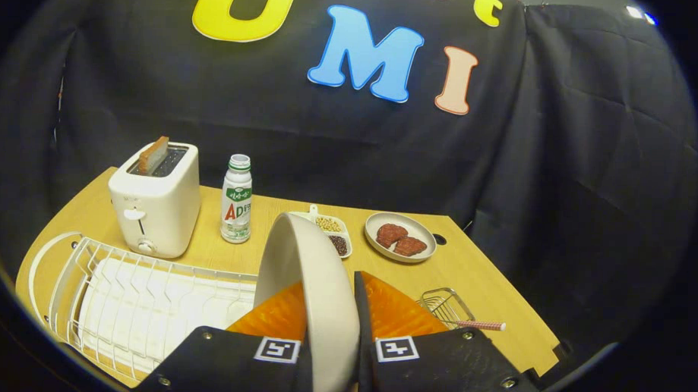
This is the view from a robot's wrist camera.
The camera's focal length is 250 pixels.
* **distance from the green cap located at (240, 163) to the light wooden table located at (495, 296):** 62 cm.
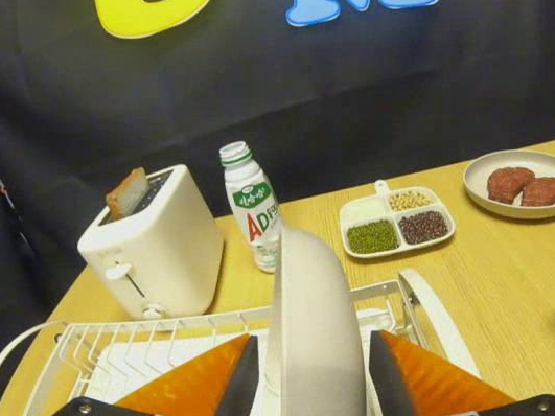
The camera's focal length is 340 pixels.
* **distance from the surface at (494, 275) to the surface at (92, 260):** 46 cm.
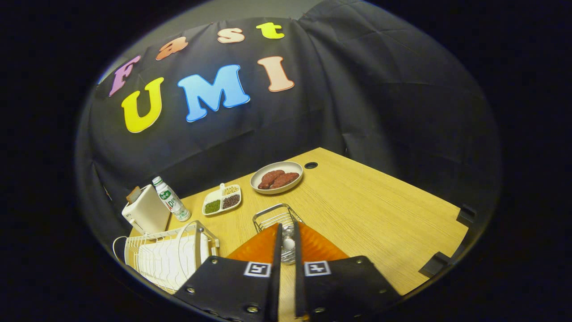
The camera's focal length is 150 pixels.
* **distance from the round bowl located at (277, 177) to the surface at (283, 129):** 43 cm.
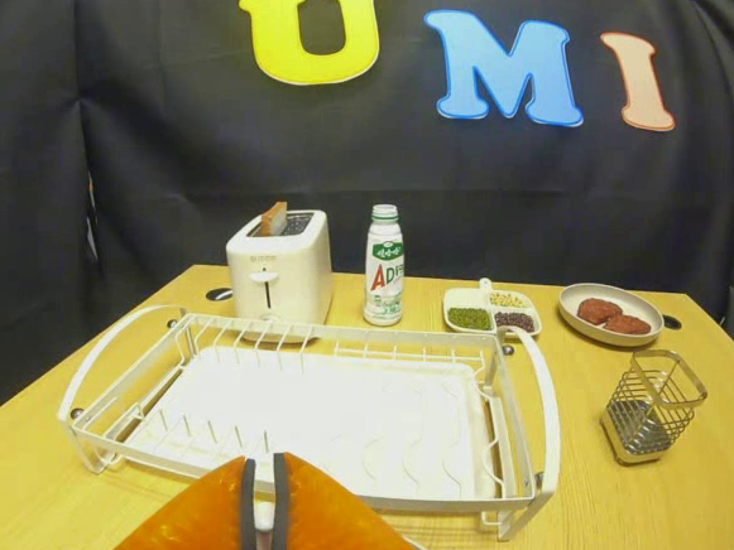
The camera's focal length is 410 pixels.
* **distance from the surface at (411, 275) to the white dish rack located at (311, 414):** 57 cm.
